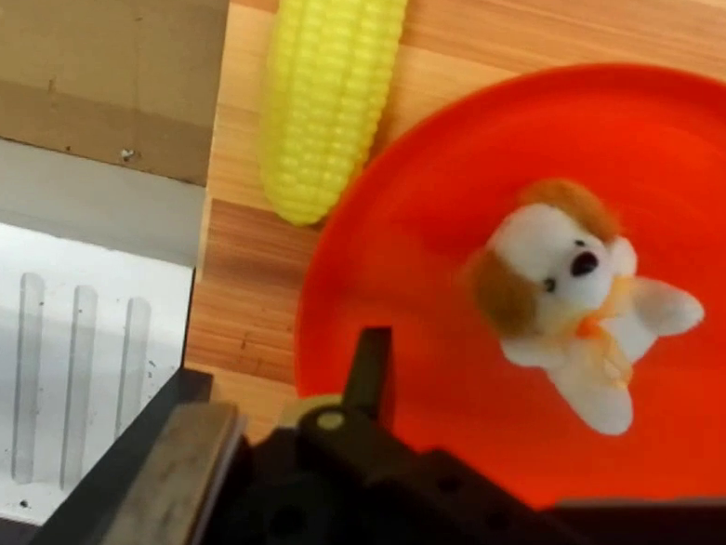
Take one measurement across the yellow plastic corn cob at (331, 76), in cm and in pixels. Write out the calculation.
Actual size: about 3.3 cm
Opposite edges: (267, 63), (388, 88)
Size in pixels = sqrt((388 - 267)^2 + (88 - 63)^2) = 124 px
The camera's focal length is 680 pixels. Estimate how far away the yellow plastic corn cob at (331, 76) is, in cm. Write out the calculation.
Depth = focal length * actual size / size in pixels = 680 * 3.3 / 124 = 18.1 cm
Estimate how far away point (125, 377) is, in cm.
24.2
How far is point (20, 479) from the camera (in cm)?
25.6
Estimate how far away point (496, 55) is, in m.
0.209
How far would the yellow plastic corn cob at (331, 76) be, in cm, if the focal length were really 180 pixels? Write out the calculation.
Depth = focal length * actual size / size in pixels = 180 * 3.3 / 124 = 4.8 cm
